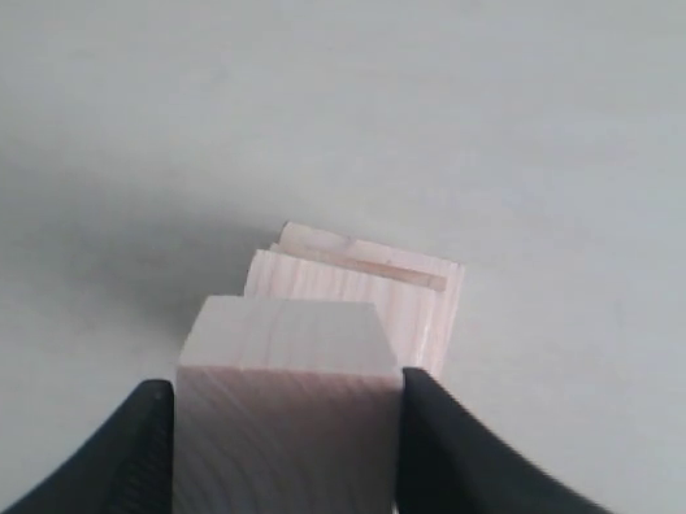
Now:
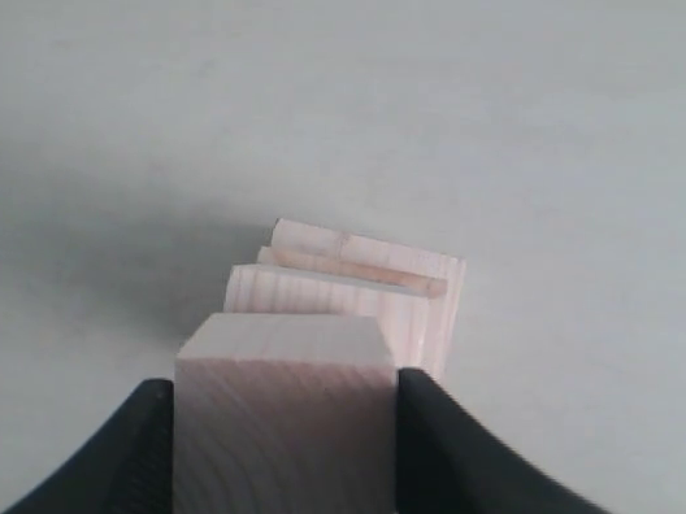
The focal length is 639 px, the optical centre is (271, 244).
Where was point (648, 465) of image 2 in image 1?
[639, 466]
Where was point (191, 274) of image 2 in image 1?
[199, 276]
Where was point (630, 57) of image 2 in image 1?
[623, 74]
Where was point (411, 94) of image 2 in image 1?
[413, 105]
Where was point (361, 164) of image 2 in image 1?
[365, 172]
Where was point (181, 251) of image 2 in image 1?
[190, 253]
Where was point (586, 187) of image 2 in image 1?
[580, 197]
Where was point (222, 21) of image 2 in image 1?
[233, 33]
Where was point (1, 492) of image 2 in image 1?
[11, 485]
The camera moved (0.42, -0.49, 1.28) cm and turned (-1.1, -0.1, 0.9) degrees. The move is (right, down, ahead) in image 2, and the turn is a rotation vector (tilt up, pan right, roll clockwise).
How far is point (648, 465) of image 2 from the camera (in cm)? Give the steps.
Same point in image 1: (639, 466)
Lens distortion: small
Without the rotation = (639, 466) rotated by (1.1, 0.1, -0.9) degrees = (641, 447)
Parallax in y = 447 − 465 = -18 px
Pixels from centre = 447 − 244 = 203 px
Depth = (focal length × move down − pixels from centre × move ahead) ÷ parallax = (639 × (-0.49) − 203 × 1.28) ÷ (-18) = (-313.11 − 259.84) ÷ (-18) = -572.95 ÷ (-18) = 31.8 cm
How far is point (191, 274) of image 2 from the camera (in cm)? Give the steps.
Same point in image 1: (199, 276)
Lens distortion: small
Without the rotation = (199, 276) rotated by (1.1, 0.1, -0.9) degrees = (201, 265)
Parallax in x = 201 − 191 = 10 px
Pixels from centre = 201 − 271 = -70 px
Depth = (focal length × move right − pixels from centre × move ahead) ÷ parallax = (639 × 0.42 − (-70) × 1.28) ÷ 10 = (268.38 − (-89.6)) ÷ 10 = 357.98 ÷ 10 = 35.8 cm
